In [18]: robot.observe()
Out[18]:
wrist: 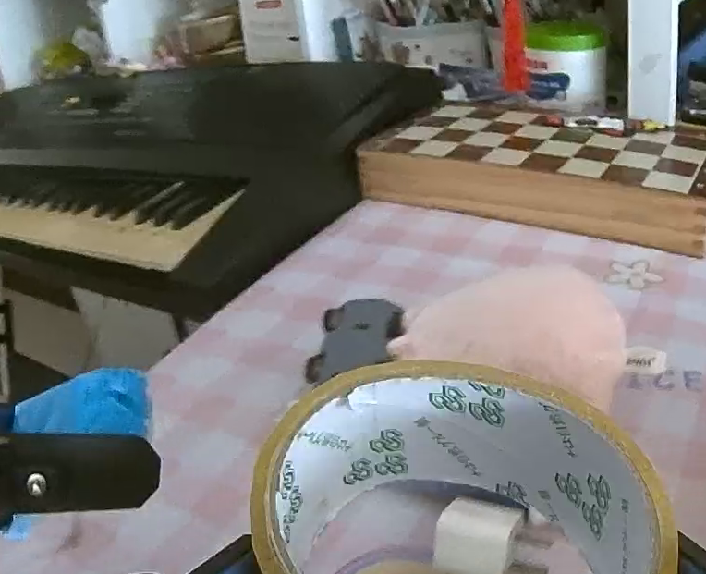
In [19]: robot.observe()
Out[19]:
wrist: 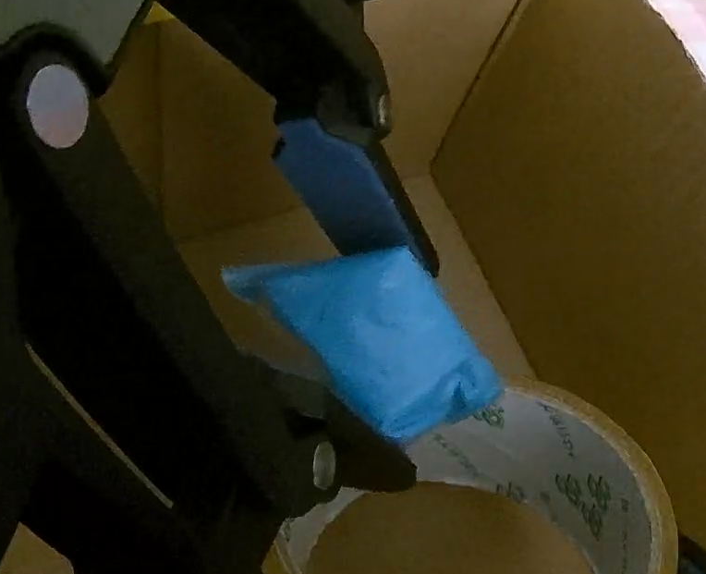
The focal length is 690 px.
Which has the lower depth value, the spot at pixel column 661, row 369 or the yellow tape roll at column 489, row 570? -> spot at pixel column 661, row 369
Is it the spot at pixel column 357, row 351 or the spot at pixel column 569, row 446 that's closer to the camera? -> spot at pixel column 357, row 351
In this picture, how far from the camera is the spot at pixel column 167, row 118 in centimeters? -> 16.3
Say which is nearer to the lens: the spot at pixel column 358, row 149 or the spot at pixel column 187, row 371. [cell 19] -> spot at pixel column 187, row 371
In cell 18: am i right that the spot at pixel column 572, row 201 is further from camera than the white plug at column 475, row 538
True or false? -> true
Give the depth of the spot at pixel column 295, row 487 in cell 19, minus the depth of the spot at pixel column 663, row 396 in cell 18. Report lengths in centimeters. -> -24.8
